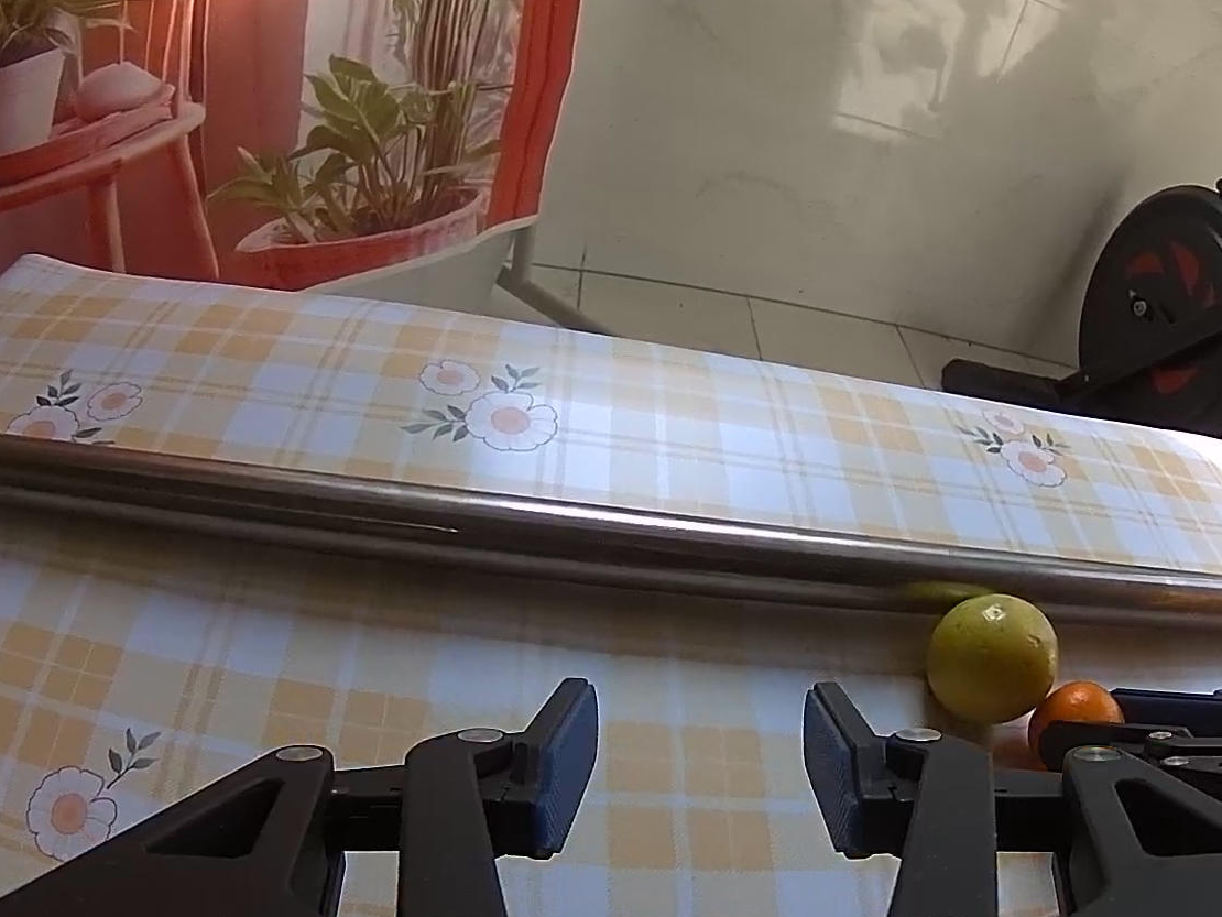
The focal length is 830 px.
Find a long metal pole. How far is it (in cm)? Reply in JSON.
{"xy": [579, 542], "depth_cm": 26.5}
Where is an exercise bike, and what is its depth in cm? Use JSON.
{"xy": [1203, 318], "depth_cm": 99.8}
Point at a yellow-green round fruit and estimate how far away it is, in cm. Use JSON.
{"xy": [995, 652], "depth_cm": 25.8}
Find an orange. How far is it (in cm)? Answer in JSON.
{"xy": [1081, 701], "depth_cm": 25.4}
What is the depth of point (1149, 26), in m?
1.067
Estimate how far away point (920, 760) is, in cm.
9.9
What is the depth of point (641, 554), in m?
0.270
